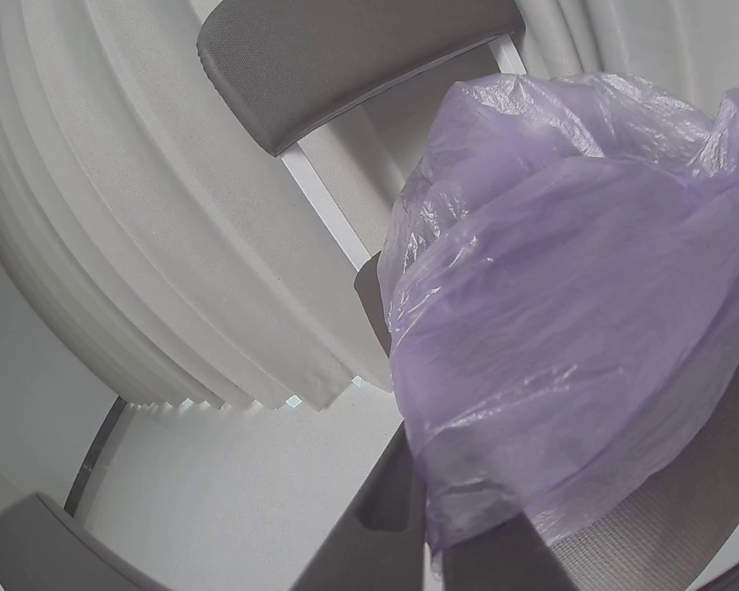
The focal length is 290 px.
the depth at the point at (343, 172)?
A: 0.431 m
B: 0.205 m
A: 0.431 m

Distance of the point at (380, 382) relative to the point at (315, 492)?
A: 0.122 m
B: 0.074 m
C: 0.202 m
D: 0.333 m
D: 0.333 m

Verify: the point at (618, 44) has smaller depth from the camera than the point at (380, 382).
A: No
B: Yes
B: Yes

